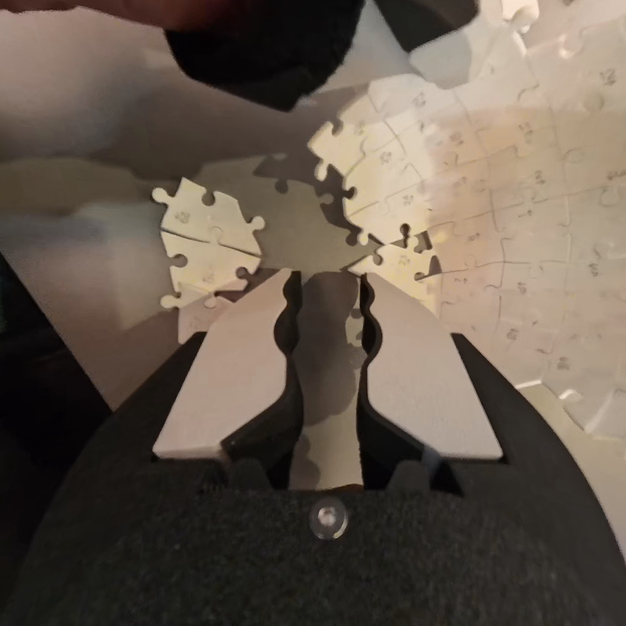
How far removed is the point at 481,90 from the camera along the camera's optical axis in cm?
10.6

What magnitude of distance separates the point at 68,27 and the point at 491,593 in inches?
8.05

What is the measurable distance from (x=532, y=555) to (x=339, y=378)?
110mm

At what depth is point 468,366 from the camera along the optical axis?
80 millimetres

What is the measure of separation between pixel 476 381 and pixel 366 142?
100 mm

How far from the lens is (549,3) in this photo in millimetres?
151

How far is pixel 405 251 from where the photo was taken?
0.151 meters

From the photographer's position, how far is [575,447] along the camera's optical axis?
18.2 centimetres

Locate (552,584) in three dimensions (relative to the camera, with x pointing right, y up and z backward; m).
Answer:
(0.033, -0.037, -0.043)

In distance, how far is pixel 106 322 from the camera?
0.135 m

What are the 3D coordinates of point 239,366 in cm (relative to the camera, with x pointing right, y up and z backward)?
(-1.9, -1.4, -8.3)

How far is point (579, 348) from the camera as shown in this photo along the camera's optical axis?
108 mm

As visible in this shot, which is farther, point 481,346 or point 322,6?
point 481,346

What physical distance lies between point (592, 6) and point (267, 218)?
0.214 m

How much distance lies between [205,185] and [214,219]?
0.049ft

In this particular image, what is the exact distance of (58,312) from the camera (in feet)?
0.433

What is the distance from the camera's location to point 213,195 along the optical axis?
0.448 ft

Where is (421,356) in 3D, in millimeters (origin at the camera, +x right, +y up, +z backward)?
(30, -12, -84)

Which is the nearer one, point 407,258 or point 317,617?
point 317,617

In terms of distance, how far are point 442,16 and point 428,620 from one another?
93 mm
